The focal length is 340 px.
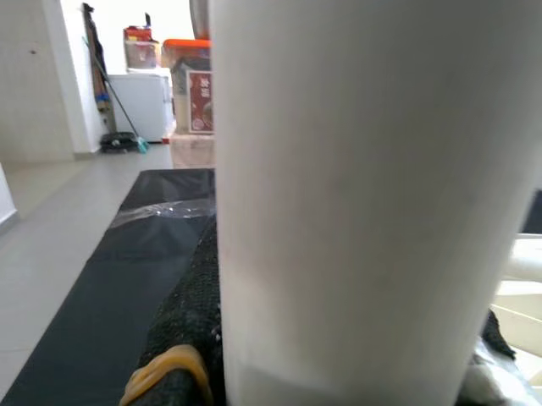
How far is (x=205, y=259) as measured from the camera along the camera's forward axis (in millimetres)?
73

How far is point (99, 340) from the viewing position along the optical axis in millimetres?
269

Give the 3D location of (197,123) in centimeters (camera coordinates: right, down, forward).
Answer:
(-22.3, -23.3, 97.7)

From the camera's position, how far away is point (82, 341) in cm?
26.8

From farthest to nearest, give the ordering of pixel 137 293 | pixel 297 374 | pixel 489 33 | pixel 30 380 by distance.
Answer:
1. pixel 137 293
2. pixel 30 380
3. pixel 297 374
4. pixel 489 33

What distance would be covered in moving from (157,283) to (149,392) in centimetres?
30.0

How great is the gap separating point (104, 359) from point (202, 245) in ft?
0.746

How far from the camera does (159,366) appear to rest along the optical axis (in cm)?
5.9

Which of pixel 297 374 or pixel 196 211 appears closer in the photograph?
pixel 297 374

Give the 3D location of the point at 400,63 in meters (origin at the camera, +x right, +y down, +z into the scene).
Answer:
(0.016, -0.018, 0.044)

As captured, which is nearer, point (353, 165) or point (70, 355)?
point (353, 165)

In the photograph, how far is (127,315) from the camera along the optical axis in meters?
0.294

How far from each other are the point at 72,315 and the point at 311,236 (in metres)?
0.315

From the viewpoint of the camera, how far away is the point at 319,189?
5.2cm

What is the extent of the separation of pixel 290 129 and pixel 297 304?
0.030m

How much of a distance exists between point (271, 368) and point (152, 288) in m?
0.297

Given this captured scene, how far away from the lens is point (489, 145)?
4.7 cm

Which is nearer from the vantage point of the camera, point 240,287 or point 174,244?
point 240,287

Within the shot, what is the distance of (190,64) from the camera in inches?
36.43

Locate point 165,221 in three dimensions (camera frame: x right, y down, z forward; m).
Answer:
(-0.150, 0.024, 0.463)

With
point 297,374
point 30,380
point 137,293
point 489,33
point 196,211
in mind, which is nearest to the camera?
point 489,33

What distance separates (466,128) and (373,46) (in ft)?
0.054

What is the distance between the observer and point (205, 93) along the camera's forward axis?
0.943m
